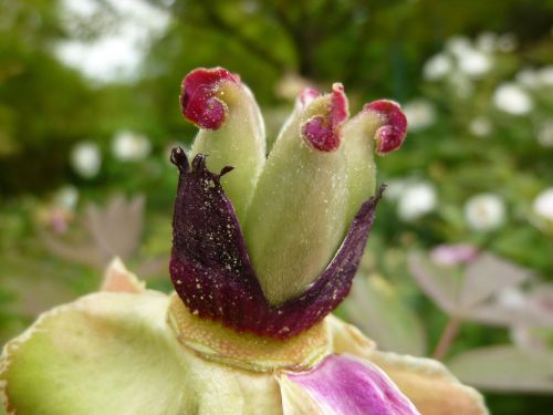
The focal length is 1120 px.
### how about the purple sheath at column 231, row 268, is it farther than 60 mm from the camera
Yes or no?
Yes

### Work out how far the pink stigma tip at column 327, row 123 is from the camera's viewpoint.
Close to 110 mm.

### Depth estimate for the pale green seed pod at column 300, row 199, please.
The camera is 113 mm from the pale green seed pod at column 300, row 199.

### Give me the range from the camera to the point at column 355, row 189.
Its depth is about 118 mm.

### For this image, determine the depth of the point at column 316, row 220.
That's 114 mm.

